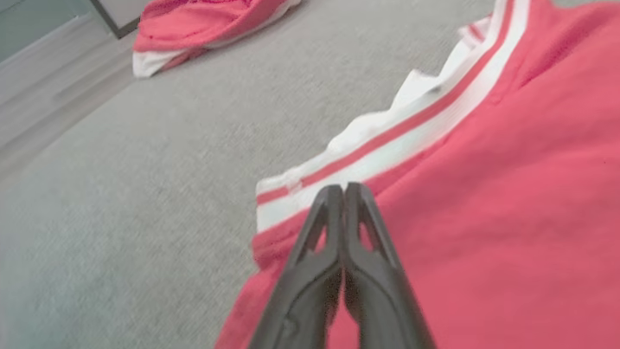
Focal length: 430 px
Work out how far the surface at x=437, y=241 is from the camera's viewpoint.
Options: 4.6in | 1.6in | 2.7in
4.6in
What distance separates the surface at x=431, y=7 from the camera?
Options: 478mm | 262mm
262mm
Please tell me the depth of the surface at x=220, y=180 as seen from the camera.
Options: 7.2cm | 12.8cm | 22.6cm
22.6cm
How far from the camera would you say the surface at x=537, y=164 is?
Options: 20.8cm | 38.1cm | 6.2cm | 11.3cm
11.3cm
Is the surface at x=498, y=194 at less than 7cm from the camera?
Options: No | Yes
No
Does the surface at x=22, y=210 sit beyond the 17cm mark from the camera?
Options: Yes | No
Yes
